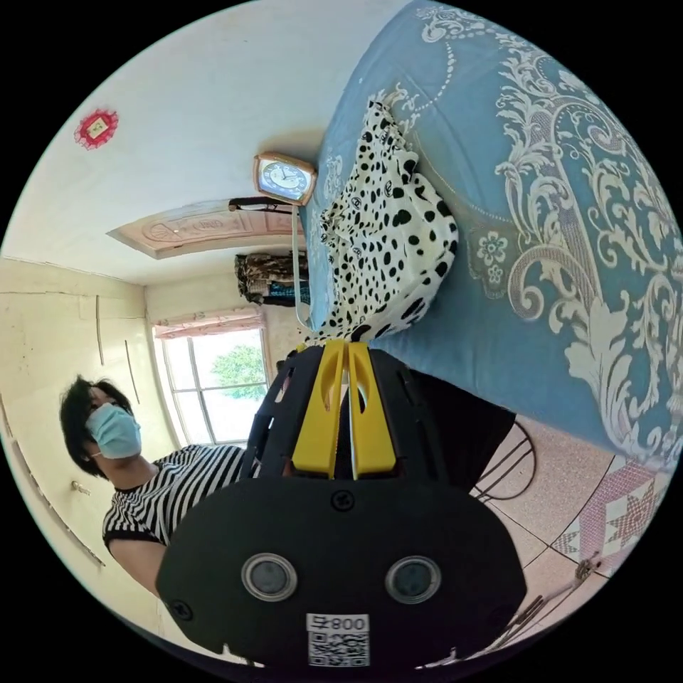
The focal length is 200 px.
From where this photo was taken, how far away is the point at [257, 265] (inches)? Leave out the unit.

97.3

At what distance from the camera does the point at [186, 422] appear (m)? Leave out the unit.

3.524

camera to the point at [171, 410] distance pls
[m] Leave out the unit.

3.272

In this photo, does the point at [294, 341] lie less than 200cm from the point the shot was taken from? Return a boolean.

False

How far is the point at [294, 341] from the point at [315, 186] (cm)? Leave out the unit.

294.9

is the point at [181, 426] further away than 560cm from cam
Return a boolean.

False

